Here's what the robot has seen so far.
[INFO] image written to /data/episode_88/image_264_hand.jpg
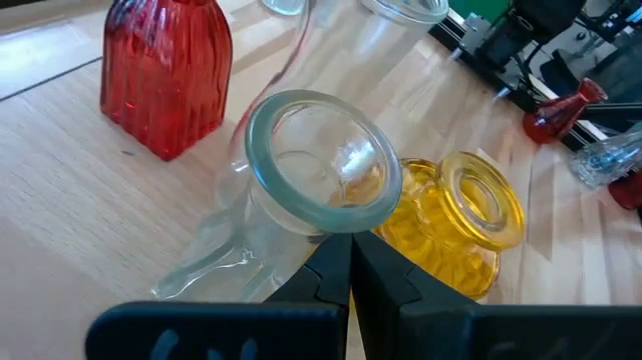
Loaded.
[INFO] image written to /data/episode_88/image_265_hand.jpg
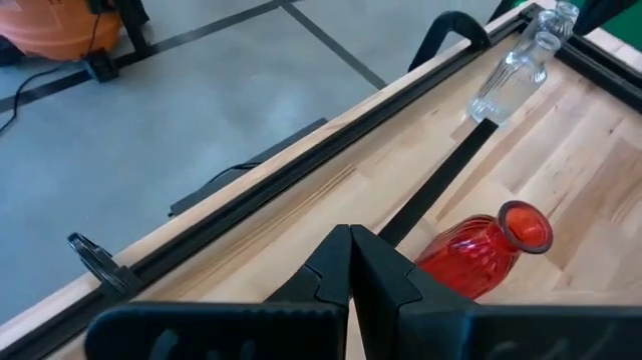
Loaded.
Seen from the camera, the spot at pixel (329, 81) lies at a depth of 167.7 cm.
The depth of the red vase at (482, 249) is 22.9 cm.
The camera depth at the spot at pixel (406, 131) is 43.8 cm.
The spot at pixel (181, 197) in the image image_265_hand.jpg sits 124.5 cm from the camera.
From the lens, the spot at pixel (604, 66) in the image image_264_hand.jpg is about 203.6 cm away.
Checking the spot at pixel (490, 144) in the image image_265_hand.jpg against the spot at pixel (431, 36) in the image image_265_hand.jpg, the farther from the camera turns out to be the spot at pixel (431, 36) in the image image_265_hand.jpg.
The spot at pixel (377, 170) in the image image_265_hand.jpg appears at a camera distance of 39.8 cm.
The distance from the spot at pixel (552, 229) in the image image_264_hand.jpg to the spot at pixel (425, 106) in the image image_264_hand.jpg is 22.8 cm.
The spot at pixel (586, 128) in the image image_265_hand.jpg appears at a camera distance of 49.9 cm.
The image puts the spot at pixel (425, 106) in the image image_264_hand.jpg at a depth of 43.8 cm.
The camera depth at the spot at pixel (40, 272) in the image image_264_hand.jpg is 16.7 cm.
